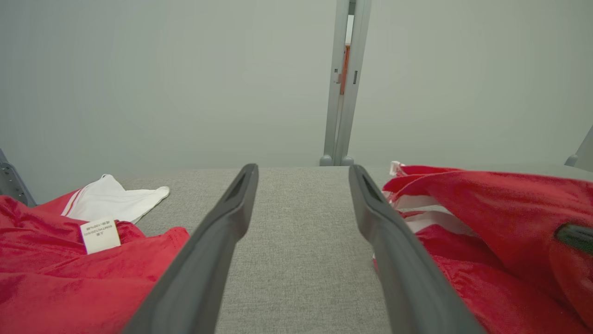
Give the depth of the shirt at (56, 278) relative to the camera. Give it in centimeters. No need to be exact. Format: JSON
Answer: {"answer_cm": 16}
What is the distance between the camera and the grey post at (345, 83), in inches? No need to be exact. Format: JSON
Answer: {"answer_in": 24}
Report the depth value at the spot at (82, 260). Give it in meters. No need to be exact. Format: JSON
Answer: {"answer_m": 0.18}
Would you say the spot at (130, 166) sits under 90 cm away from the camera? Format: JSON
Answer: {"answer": true}
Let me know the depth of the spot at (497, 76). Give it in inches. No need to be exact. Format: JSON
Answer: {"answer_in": 25}
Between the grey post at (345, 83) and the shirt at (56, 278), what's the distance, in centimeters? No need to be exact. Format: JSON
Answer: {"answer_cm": 63}
